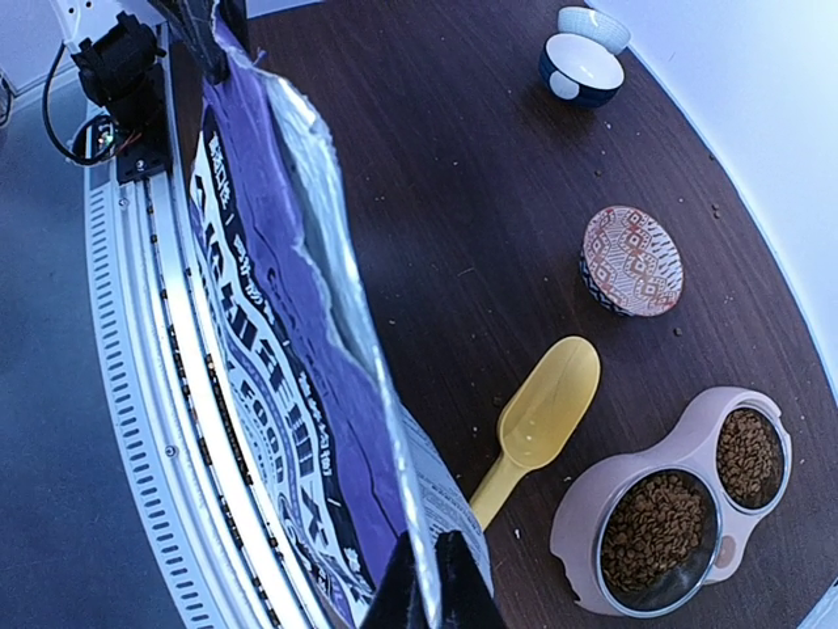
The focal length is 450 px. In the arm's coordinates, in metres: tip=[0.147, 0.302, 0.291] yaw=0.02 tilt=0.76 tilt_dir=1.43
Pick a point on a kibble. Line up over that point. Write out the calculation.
Kibble: at (749, 452)
Where the gripper would land: (433, 549)
Error right in the picture ≈ 0.367 m
Error up in the picture ≈ -0.003 m
Picture right, in the arm's axes = (cos(yaw), sin(yaw)) = (cos(0.02), sin(0.02)) = (1.000, 0.020)
Picture up, in the arm's axes = (-sin(yaw), cos(yaw)) = (-0.020, 1.000)
Move = error right * picture right + error up * picture up = 0.367 * (1.000, 0.020) + (-0.003) * (-0.020, 1.000) = (0.367, 0.004) m
New position = tip + move = (0.147, 0.302) + (0.367, 0.004) = (0.514, 0.306) m
Distance to move = sqrt(0.367^2 + 0.004^2) = 0.367 m
Lined up to begin with (within 0.02 m)? 0.367 >= 0.02, so no
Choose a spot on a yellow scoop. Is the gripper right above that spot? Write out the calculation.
Yellow scoop: at (542, 413)
Where the gripper would land: (433, 549)
Error right in the picture ≈ 0.128 m
Error up in the picture ≈ 0.057 m
Picture right, in the arm's axes = (cos(yaw), sin(yaw)) = (cos(0.02), sin(0.02)) = (1.000, 0.020)
Picture up, in the arm's axes = (-sin(yaw), cos(yaw)) = (-0.020, 1.000)
Move = error right * picture right + error up * picture up = 0.128 * (1.000, 0.020) + 0.057 * (-0.020, 1.000) = (0.127, 0.060) m
New position = tip + move = (0.147, 0.302) + (0.127, 0.060) = (0.274, 0.362) m
Distance to move = sqrt(0.127^2 + 0.060^2) = 0.140 m
Lined up (within 0.02 m)? 0.140 >= 0.02, so no
